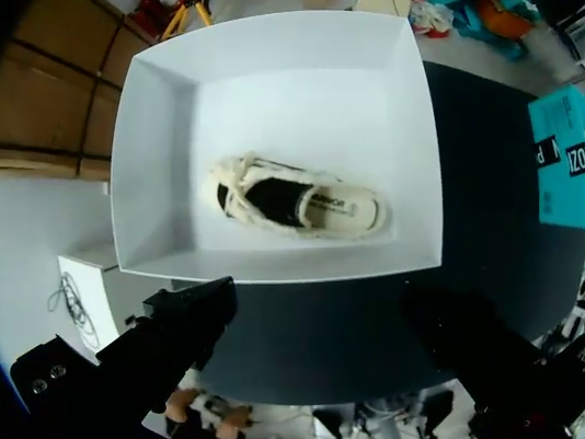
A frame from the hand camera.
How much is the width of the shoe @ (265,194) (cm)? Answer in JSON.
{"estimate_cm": 7.8}
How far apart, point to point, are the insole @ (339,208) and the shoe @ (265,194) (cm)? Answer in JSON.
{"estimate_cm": 10.1}
